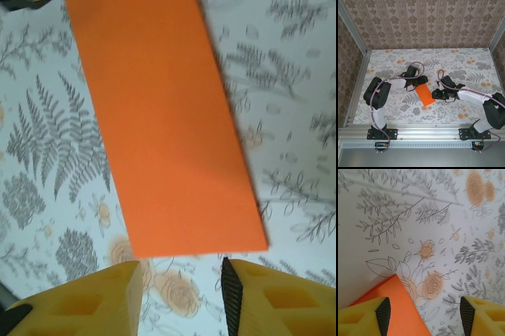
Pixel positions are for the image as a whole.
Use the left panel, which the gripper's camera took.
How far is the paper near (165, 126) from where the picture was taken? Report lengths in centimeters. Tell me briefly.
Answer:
Estimated at 15.8 cm.
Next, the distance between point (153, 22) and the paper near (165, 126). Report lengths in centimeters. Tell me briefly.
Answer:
Around 5.8 cm.
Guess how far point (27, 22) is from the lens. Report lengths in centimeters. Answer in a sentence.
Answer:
It's about 22.1 cm away.
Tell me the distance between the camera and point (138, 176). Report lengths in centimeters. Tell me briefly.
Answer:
Approximately 17.6 cm.
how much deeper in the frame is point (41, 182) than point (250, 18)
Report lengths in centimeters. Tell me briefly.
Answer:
Around 12.0 cm deeper.
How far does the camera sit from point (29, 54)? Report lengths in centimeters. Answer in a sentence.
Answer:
I'd say 22.6 cm.
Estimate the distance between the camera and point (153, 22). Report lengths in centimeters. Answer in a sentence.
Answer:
I'd say 15.2 cm.
